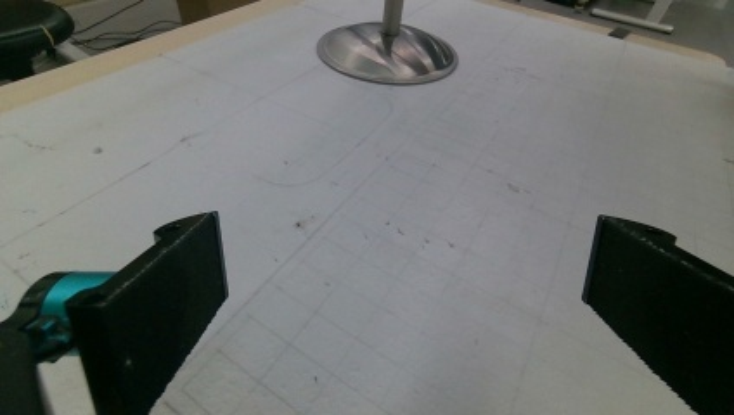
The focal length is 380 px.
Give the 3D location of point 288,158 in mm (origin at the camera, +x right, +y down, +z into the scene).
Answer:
(-55, -35, 262)

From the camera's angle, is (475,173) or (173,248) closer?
(173,248)

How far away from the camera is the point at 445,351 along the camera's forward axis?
0.568ft

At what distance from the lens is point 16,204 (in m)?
0.215

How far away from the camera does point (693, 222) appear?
9.83 inches

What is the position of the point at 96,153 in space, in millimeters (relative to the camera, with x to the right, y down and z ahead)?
(-182, -37, 251)

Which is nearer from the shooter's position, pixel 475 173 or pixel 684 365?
pixel 684 365

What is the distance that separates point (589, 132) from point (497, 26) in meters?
0.238

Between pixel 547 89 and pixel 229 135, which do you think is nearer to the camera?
pixel 229 135

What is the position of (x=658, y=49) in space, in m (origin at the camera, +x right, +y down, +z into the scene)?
(0.373, -0.203, 0.477)

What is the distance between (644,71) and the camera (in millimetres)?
423

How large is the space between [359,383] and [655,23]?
289.1 centimetres

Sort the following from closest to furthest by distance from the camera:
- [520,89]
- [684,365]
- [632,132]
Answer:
[684,365]
[632,132]
[520,89]

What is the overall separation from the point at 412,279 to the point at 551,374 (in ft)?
0.251

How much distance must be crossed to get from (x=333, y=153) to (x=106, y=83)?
0.690 ft

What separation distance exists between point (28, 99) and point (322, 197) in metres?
0.256

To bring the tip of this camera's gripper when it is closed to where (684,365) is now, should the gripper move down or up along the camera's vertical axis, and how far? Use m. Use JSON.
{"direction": "down", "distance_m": 0.020}

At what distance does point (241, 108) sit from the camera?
302 mm

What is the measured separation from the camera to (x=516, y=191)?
0.257 metres

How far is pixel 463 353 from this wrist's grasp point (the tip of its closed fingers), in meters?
0.091

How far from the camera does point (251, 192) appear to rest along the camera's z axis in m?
0.236

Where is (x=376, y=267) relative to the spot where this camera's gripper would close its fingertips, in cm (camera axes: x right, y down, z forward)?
(-0.5, 2.5, 9.0)

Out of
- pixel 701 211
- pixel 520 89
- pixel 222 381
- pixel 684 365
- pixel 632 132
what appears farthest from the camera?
pixel 520 89

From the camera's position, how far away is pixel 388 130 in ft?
0.972

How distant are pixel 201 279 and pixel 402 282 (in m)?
0.129

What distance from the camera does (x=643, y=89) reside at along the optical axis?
1.282 ft

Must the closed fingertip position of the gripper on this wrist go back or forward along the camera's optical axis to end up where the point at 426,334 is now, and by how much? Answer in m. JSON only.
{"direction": "forward", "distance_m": 0.065}
